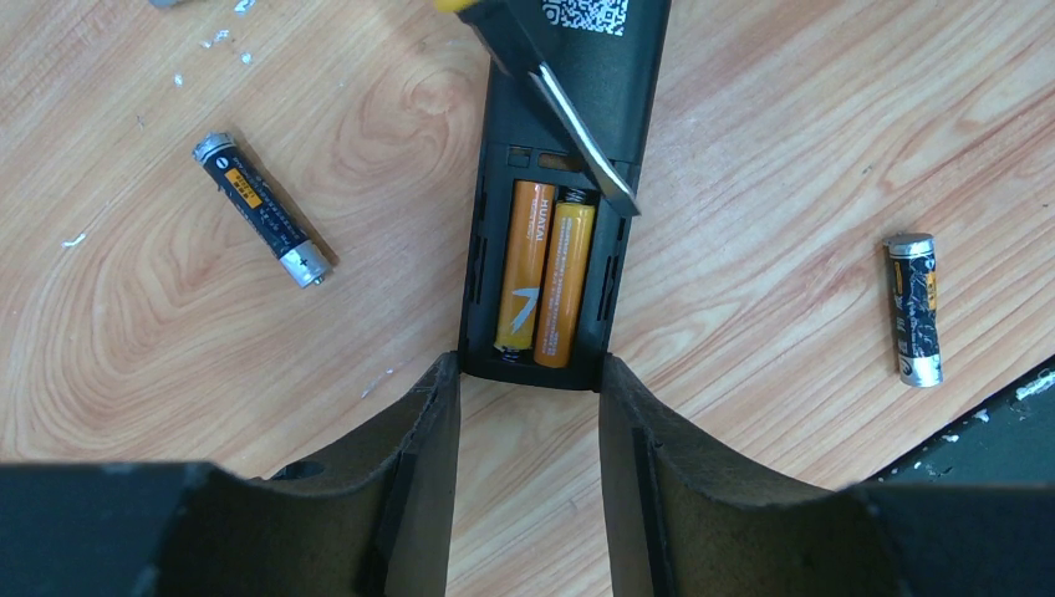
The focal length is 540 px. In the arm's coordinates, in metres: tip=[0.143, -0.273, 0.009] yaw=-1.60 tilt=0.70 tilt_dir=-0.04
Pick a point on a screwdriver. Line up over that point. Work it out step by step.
Screwdriver: at (510, 25)
Where the gripper would land: (531, 366)
Error right in the picture ~ -0.005 m
Error up in the picture ~ 0.082 m
Picture right, in the arm's axes = (cos(yaw), sin(yaw)) = (cos(-1.60), sin(-1.60)) = (-0.029, -1.000)
Picture up, in the arm's axes = (-sin(yaw), cos(yaw)) = (1.000, -0.029)
Move = error right * picture right + error up * picture up = -0.005 * (-0.029, -1.000) + 0.082 * (1.000, -0.029) = (0.082, 0.003) m
New position = tip + move = (0.143, -0.273) + (0.082, 0.003) = (0.225, -0.270) m
Length of the move = sqrt(0.082**2 + 0.003**2) = 0.082 m
Lined up before moving (within 0.02 m)? 0.082 >= 0.02, so no
